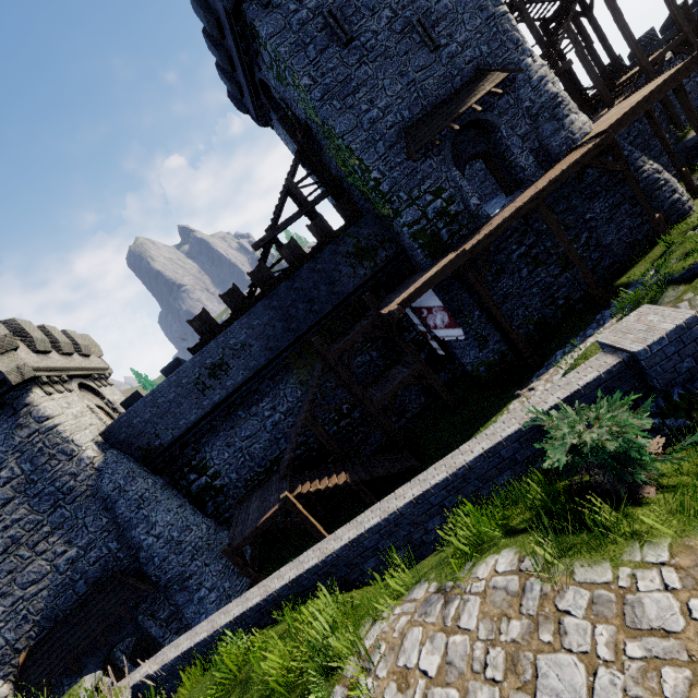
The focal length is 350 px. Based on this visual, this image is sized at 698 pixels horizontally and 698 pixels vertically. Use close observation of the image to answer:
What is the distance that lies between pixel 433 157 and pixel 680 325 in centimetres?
1421

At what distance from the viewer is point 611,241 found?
1678 centimetres

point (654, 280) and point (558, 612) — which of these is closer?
point (558, 612)

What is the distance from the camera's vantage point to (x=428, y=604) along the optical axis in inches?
173

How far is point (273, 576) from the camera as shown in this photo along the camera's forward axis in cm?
725

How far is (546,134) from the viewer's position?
54.8 feet

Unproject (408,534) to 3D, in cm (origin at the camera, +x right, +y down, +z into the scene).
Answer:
(110, 343, 643)

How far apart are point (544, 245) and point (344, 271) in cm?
985

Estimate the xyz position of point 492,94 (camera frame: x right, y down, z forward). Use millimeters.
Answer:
(6479, -11504, 15766)

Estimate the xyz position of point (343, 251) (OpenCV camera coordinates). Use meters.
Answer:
(-0.32, -5.13, 18.36)

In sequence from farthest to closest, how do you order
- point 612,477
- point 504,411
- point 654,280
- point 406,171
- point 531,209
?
point 406,171, point 531,209, point 504,411, point 654,280, point 612,477

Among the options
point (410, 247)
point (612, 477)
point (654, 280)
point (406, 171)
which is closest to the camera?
point (612, 477)

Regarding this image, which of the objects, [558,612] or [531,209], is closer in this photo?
[558,612]

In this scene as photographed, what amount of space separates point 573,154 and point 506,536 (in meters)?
17.7

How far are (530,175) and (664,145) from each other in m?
6.66

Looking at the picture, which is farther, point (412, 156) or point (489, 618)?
point (412, 156)

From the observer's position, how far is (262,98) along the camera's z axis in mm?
21516

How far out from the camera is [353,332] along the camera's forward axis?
15820mm

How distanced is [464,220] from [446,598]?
16295mm

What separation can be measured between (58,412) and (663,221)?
27728mm

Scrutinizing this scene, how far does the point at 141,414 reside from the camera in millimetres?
17156

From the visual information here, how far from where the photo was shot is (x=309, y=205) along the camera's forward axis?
19.3m

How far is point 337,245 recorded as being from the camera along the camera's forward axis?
720 inches
